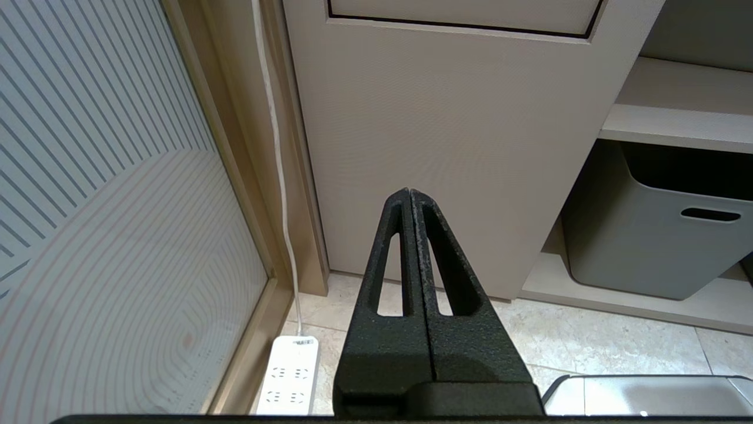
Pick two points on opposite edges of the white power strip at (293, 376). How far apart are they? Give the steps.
Physical span ≈ 9.7 cm
Opposite edges: (266, 373), (315, 379)
Span in pixels = √((315 - 266)² + (379 - 373)²) = 49 px
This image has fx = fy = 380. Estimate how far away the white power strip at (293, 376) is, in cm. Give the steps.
Depth = focal length · physical span / span in pixels = 380 · 9.7 / 49 = 75.2 cm
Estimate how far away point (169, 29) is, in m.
0.40
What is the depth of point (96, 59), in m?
0.33
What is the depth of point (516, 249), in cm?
70.3
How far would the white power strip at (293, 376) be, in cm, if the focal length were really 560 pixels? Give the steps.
Depth = focal length · physical span / span in pixels = 560 · 9.7 / 49 = 110.9 cm
